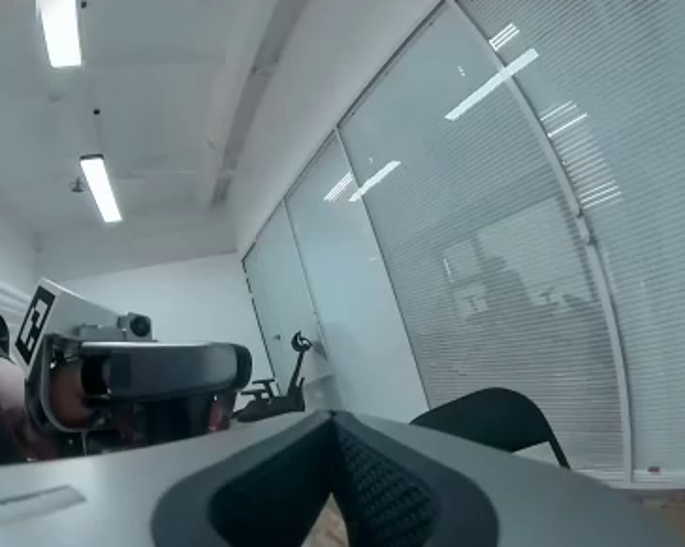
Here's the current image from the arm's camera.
* **the surface at x=232, y=228 distance to camera:** 4.64 m
* **the surface at x=318, y=294 distance from viewpoint:** 2.77 m
* **further back: the surface at x=108, y=247 or the surface at x=352, y=17:** the surface at x=108, y=247
